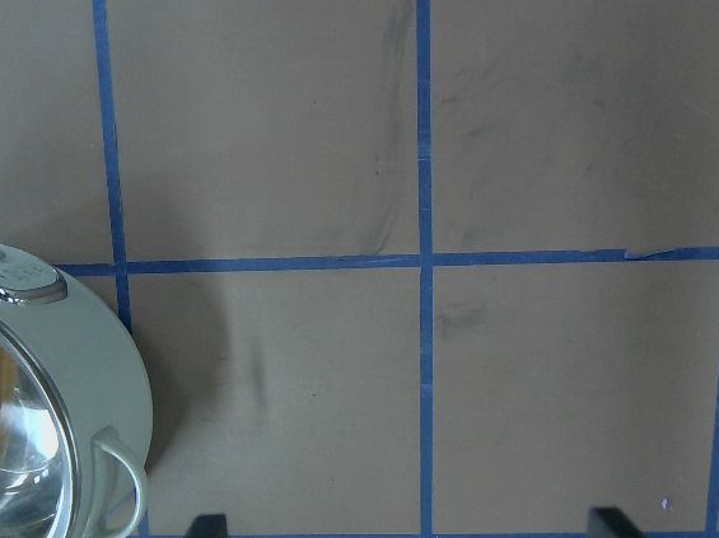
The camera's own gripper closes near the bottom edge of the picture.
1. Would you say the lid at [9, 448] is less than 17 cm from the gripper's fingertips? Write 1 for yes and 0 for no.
0
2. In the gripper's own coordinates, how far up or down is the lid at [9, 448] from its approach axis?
7.7 cm down
